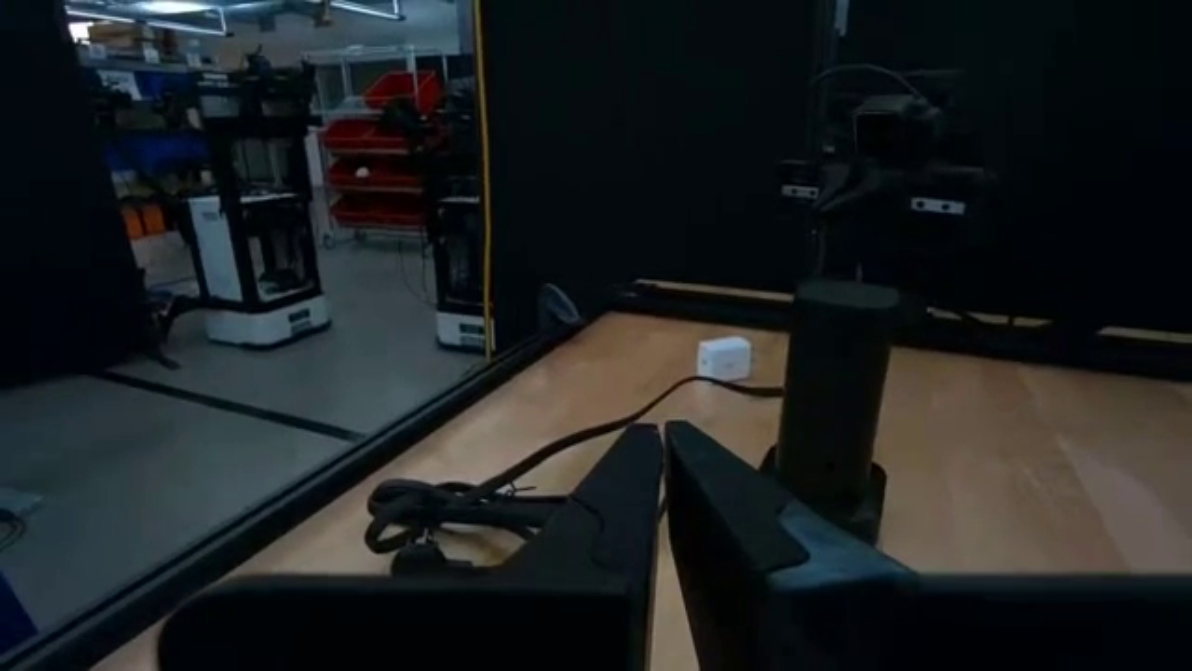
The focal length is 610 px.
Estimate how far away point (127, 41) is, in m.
4.026
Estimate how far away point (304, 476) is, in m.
0.423
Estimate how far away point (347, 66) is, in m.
4.573
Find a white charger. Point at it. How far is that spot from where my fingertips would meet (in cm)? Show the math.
Where the fingertips would meet: at (656, 446), depth ≈ 11.0 cm
White charger: at (727, 353), depth ≈ 60.8 cm
Ahead = object depth - fingertip depth = 60.8 - 11.0 = 49.8 cm
Right of the fingertips ≈ 11.7 cm
Down from the fingertips ≈ -0.7 cm
Straight-line distance = √(ahead² + right² + down²) = √(49.8² + 11.7² + (-0.7)²) = 51.2 cm
